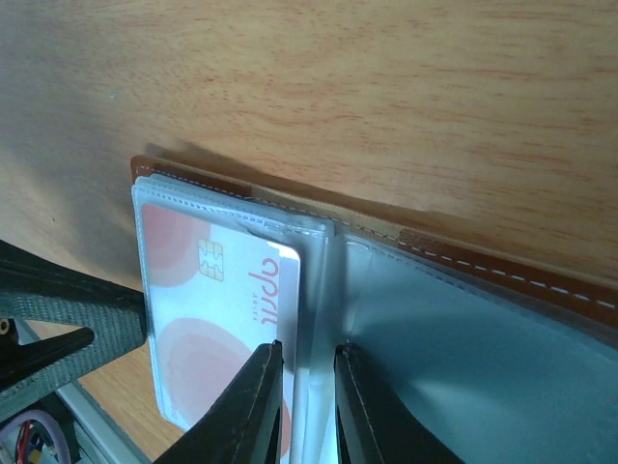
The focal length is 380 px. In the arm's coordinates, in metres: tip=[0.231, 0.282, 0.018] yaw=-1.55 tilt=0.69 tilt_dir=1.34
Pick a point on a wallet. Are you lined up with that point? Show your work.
Wallet: pixel (494, 345)
Going straight down, the gripper lands at: (308, 363)
Gap right in the image ≈ 0.039 m
Gap up in the image ≈ 0.019 m
Image right, in the arm's axes = (cos(yaw), sin(yaw)) = (cos(-1.55), sin(-1.55)) = (0.021, -1.000)
Image up, in the arm's axes = (-sin(yaw), cos(yaw)) = (1.000, 0.021)
Move = gap right × image right + gap up × image up = 0.039 × (0.021, -1.000) + 0.019 × (1.000, 0.021) = (0.020, -0.039) m
Target = tip + move = (0.231, 0.282) + (0.020, -0.039) = (0.251, 0.243) m
Length of the move = √(0.020² + (-0.039)²) = 0.044 m
Lined up (within 0.02 m)? 0.044 ≥ 0.02, so no
